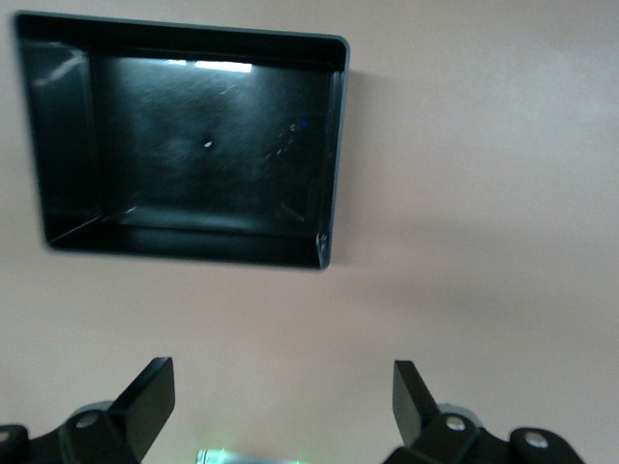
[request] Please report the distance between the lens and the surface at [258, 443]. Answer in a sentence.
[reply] Along the camera's viewing axis, the surface at [258, 443] is 619 mm out.
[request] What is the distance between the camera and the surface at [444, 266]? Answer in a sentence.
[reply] Relative to the camera, the surface at [444, 266] sits at a depth of 527 mm.
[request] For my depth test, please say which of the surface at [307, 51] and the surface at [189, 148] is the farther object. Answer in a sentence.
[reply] Between the surface at [307, 51] and the surface at [189, 148], the greater distance from the camera belongs to the surface at [189, 148].
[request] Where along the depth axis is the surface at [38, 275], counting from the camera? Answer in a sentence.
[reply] The surface at [38, 275] has a depth from the camera of 534 mm.
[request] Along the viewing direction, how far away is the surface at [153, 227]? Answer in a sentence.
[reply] The estimated depth of the surface at [153, 227] from the camera is 512 mm.
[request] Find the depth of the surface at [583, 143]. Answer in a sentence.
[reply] Looking through the camera, the surface at [583, 143] is about 478 mm away.
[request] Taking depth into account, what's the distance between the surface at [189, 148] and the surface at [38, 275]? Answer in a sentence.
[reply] The surface at [189, 148] and the surface at [38, 275] sit about 296 mm from each other.
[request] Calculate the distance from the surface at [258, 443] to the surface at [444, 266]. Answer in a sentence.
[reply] The real-world distance between the surface at [258, 443] and the surface at [444, 266] is approximately 420 mm.
